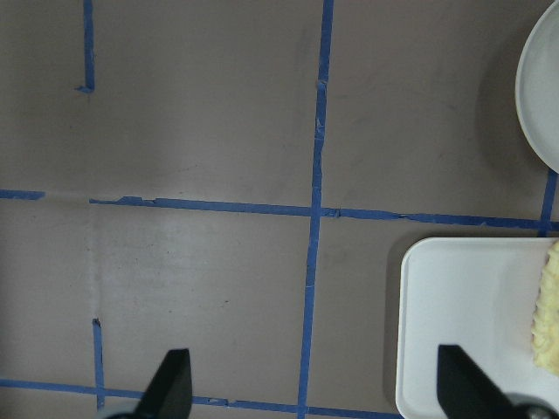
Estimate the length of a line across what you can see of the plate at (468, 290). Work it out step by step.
Actual size ≈ 14.1 cm
Opposite edges: (399, 328), (529, 328)
Size in pixels = 529 - 399 = 130 px
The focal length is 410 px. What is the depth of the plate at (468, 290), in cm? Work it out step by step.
Depth = focal length · actual size / size in pixels = 410 · 14.1 / 130 = 44.5 cm
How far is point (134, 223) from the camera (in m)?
0.45
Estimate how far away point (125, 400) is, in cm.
49.4
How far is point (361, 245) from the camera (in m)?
0.44
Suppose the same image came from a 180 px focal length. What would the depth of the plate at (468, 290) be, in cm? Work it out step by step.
Depth = focal length · actual size / size in pixels = 180 · 14.1 / 130 = 19.5 cm
